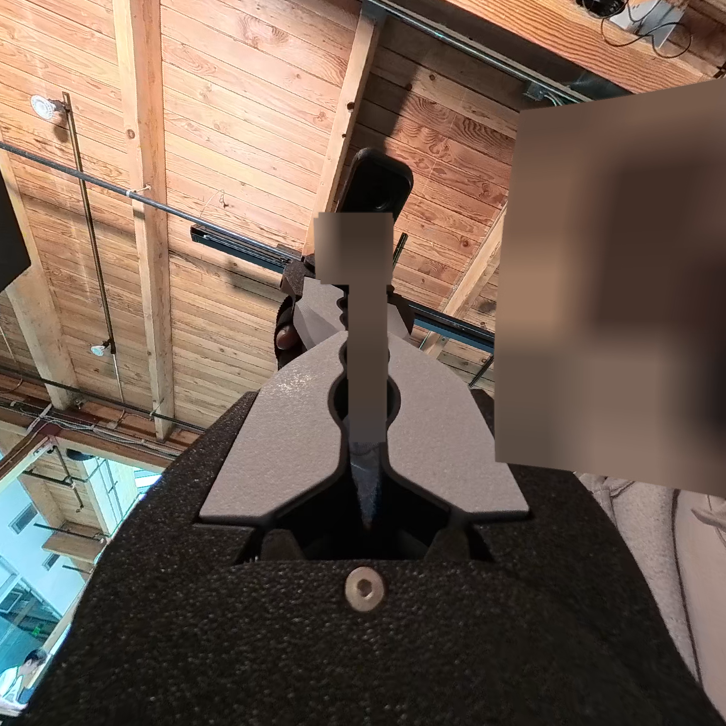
less depth (the timber-plank ceiling at pixel (234, 101) vs the seated person at pixel (8, 688)): The timber-plank ceiling
distance from camera to pixel (467, 74): 1.91 m
3D distance between the seated person at pixel (8, 688) and the timber-plank ceiling at pixel (234, 101): 6.39 m
pixel (156, 333) z-depth: 3.21 m
farther item, pixel (660, 529) vs pixel (128, 135): Pixel (128, 135)
distance camera to pixel (186, 85): 2.13 m
